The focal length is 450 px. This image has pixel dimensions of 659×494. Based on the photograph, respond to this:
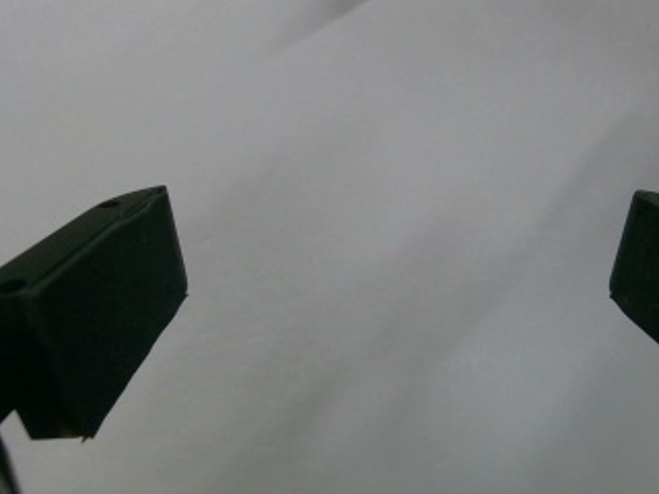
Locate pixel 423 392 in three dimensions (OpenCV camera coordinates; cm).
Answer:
(3.5, 5.4, 16.3)

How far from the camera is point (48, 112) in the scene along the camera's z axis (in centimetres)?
23.7

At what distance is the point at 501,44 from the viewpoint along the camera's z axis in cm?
23.9

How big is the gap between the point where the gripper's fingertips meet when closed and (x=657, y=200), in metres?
0.055

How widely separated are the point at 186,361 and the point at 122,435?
3.2cm

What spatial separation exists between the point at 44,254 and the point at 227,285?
12.0 centimetres

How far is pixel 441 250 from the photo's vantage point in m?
0.187

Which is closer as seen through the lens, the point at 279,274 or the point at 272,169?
the point at 279,274

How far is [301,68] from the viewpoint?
0.786 ft

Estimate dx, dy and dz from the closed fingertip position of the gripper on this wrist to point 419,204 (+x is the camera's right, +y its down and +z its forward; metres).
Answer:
(0.025, -0.014, 0.091)

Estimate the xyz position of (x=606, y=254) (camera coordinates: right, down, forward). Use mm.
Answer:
(119, 3, 181)

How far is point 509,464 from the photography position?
0.491 ft

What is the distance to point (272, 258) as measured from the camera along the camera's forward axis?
191 mm

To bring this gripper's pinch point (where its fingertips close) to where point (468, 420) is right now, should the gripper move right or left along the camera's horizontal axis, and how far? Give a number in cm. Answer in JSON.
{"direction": "right", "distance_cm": 3.5}

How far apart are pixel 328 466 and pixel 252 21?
0.232 m

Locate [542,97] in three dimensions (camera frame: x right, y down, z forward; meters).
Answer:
(0.110, -0.077, 0.221)

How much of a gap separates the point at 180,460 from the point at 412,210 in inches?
5.18

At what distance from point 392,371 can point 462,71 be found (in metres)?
0.162

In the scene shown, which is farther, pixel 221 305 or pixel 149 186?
pixel 149 186

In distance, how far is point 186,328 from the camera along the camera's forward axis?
18.1 cm

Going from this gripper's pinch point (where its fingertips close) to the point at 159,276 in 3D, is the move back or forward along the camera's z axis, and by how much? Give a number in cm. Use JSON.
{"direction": "back", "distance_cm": 2.0}

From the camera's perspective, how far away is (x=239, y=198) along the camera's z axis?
0.206m

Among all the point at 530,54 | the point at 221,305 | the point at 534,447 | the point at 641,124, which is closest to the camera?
the point at 534,447

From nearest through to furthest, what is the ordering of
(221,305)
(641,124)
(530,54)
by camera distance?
(221,305)
(641,124)
(530,54)

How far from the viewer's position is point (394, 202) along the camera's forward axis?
19.9 cm

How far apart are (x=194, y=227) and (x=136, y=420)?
0.079m

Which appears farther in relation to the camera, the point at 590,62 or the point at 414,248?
the point at 590,62
